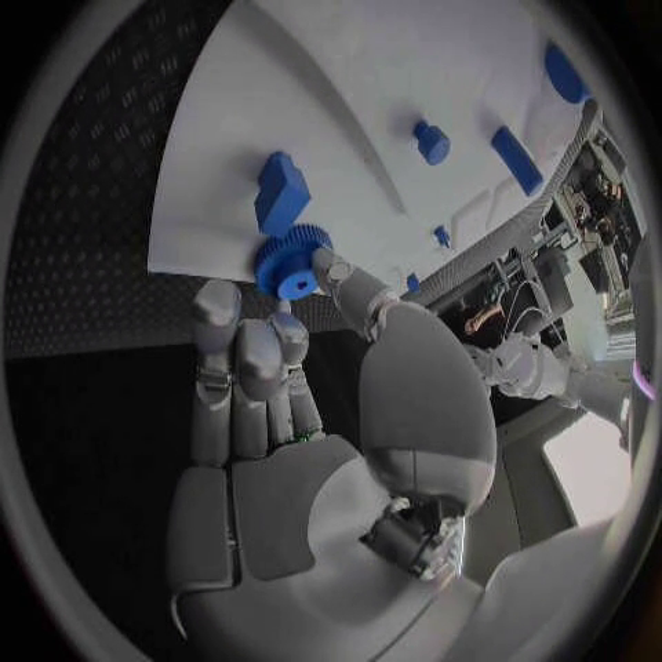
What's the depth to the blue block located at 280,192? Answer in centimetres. 5.9 centimetres
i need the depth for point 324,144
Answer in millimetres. 71 millimetres
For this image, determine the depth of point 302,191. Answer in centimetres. 6.2 centimetres
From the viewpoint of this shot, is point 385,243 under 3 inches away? no
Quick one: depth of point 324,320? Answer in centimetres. 32.3 centimetres
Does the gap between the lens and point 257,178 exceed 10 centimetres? no
